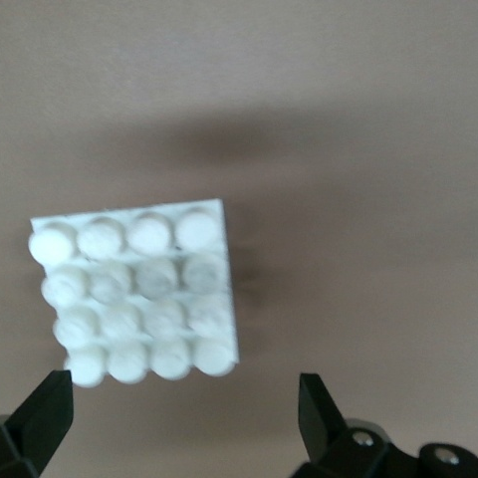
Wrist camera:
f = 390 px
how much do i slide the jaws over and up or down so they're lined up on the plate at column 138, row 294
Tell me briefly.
Adjust 3.8 cm left and 1.4 cm up.
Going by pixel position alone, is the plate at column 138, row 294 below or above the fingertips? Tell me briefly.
In the image, the plate at column 138, row 294 is above the fingertips.
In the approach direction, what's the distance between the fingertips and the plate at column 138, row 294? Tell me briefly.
Around 9.1 cm to go.
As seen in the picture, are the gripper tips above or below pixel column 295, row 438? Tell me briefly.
In the picture, the gripper tips are above pixel column 295, row 438.
